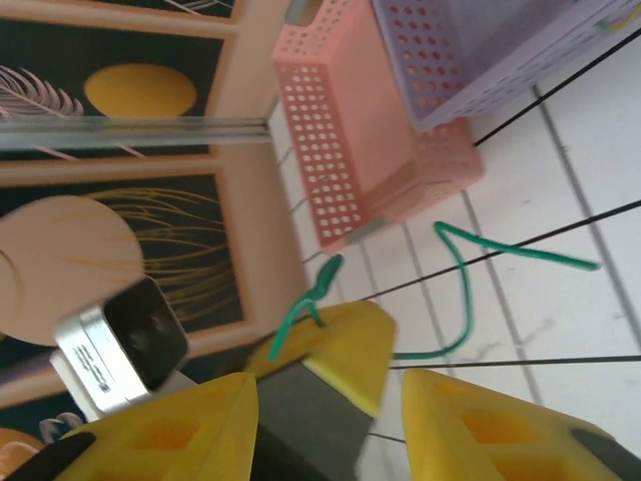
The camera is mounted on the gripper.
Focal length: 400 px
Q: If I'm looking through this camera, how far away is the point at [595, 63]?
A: Approx. 268 mm
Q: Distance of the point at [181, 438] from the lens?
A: Approx. 71 mm
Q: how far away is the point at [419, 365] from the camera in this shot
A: Approx. 488 mm
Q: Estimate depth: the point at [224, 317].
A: Approx. 741 mm
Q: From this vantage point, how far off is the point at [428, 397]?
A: Approx. 74 mm
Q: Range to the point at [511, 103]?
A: Approx. 327 mm
